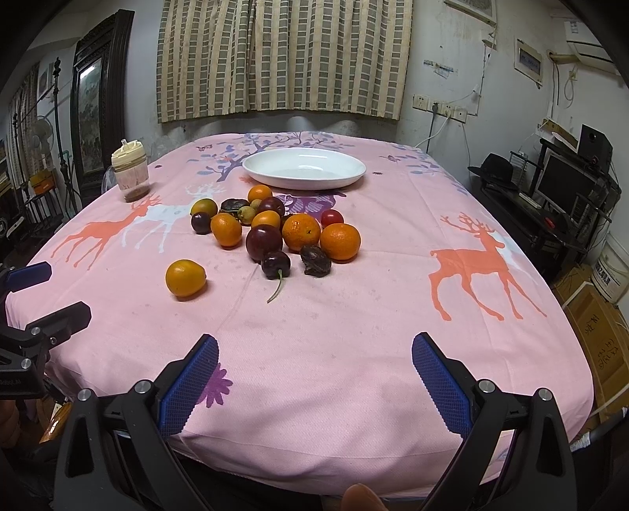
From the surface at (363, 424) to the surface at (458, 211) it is 406mm.
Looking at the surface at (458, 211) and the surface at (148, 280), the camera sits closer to the surface at (148, 280).
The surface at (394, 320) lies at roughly 204mm from the camera.
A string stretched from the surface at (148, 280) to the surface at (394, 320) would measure 262mm.
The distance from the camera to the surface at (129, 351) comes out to 149mm.
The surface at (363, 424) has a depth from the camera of 126mm.
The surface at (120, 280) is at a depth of 221mm.
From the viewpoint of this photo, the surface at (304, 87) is 997mm away.
